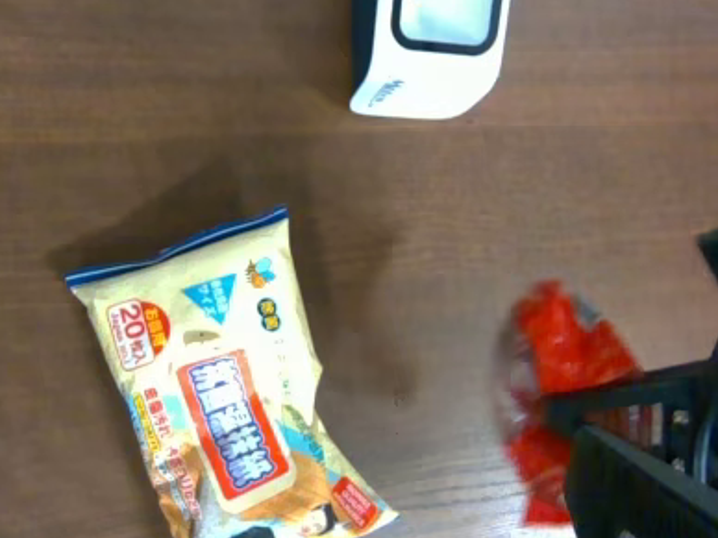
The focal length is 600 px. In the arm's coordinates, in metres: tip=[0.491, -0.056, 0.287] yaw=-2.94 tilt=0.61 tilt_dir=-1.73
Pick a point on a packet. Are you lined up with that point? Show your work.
Packet: at (197, 317)
Going straight down, the gripper lands at: (163, 360)
Gap right in the image ≈ 0.019 m
Gap up in the image ≈ 0.026 m
Image right, in the arm's axes = (cos(yaw), sin(yaw)) = (cos(-2.94), sin(-2.94)) = (-0.980, -0.200)
Image up, in the arm's axes = (-sin(yaw), cos(yaw)) = (0.200, -0.980)
Move = gap right × image right + gap up × image up = 0.019 × (-0.980, -0.200) + 0.026 × (0.200, -0.980) = (-0.013, -0.029) m
New position = tip + move = (0.491, -0.056) + (-0.013, -0.029) = (0.478, -0.085) m
Length of the move = √((-0.013)² + (-0.029)²) = 0.032 m
Lined up (within 0.02 m)? 0.032 ≥ 0.02, so no
